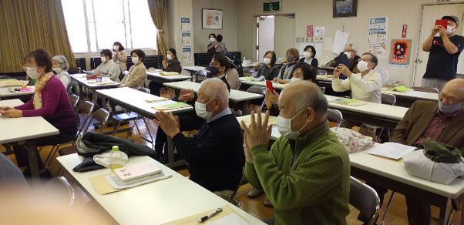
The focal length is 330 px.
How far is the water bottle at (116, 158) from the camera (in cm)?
194.1
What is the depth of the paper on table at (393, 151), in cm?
218.9
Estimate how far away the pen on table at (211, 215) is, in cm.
140.0
